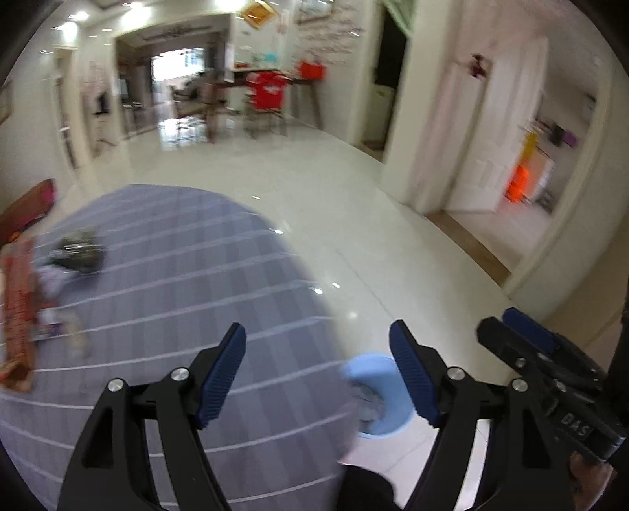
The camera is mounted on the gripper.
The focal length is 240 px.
(1) How much further from the lens than the surface at column 275, row 335 is the surface at column 482, row 258?
(a) 95.4 inches (b) 195.9 inches (c) 22.6 inches (d) 46.5 inches
Solution: d
(2) which one is more distant the surface at column 405, row 352 or the surface at column 389, row 289
(a) the surface at column 405, row 352 (b) the surface at column 389, row 289
Solution: b
(3) What depth does the camera see the surface at column 260, row 417 at?
(a) 10.3 inches (b) 2.5 inches (c) 1.2 inches (d) 5.0 inches
Solution: d
(4) Which has the larger distance to the camera, the surface at column 166, row 318 or the surface at column 416, row 96?
(a) the surface at column 416, row 96 (b) the surface at column 166, row 318
Solution: a
(5) Estimate how far the surface at column 260, row 417 lies from the surface at column 275, row 335 in the physical scene.
(a) 5.1 inches (b) 2.4 inches
Solution: b
(6) Please compute the straight-line distance between the surface at column 405, row 352 and the surface at column 389, row 289.
(a) 41.8 inches (b) 133.8 inches (c) 61.6 inches (d) 90.8 inches
Solution: a
